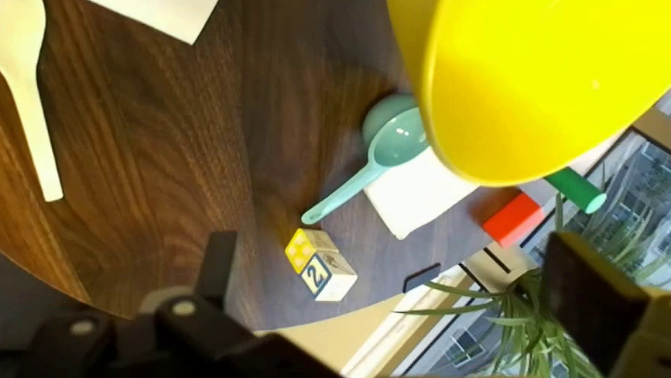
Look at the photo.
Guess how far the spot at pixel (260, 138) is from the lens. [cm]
It's 40.4 centimetres away.
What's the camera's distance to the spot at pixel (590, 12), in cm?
27.9 centimetres or so.
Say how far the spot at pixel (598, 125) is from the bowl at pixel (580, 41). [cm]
Roughly 4.1 centimetres.
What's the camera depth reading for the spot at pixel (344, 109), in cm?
Roughly 43.2 centimetres.
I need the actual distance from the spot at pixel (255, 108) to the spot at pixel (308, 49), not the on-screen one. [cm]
Roughly 5.3 centimetres.
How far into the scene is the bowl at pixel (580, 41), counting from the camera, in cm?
Roughly 28.3 centimetres from the viewpoint.
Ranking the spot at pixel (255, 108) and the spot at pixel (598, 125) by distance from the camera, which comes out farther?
That's the spot at pixel (255, 108).
